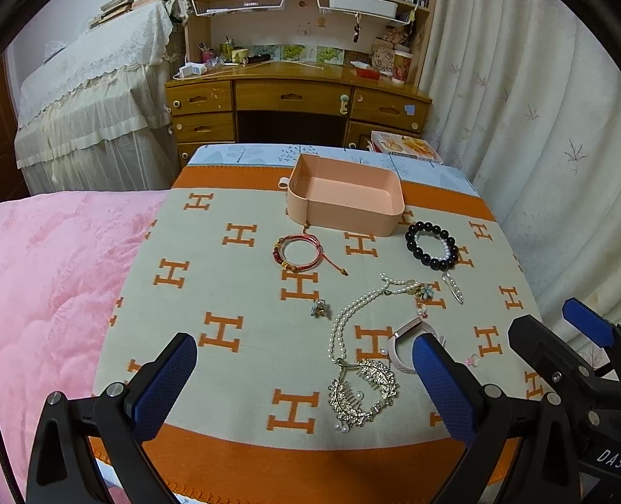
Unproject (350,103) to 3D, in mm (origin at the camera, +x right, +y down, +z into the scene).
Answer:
(172, -623, 936)

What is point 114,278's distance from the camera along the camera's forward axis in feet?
1.418

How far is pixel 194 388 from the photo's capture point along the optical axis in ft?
0.721

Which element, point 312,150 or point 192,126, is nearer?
point 312,150

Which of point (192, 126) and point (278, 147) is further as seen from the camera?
point (192, 126)

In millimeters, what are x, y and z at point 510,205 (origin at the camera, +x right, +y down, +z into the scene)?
(518, -128, 506)

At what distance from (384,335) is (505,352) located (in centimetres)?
19.8

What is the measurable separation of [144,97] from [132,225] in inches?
32.18

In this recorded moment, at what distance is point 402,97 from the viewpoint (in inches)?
34.82

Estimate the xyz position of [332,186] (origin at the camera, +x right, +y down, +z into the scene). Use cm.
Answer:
(3.9, -11.8, 45.1)

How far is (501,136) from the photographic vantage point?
505 millimetres

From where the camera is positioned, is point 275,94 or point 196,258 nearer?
point 196,258

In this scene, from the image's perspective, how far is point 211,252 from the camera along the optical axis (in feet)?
1.104

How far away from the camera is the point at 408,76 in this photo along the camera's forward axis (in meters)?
0.981

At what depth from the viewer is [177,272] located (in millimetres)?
310

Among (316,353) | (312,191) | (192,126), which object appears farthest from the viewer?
(192,126)

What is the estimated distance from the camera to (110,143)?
3.068ft

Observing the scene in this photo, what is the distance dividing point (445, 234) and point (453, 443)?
309 millimetres

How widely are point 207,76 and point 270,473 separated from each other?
1.269m

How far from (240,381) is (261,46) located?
162.3 centimetres

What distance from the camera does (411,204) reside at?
0.444m

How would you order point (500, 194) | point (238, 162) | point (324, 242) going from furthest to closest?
point (500, 194) → point (238, 162) → point (324, 242)

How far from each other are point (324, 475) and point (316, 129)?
1.391 m
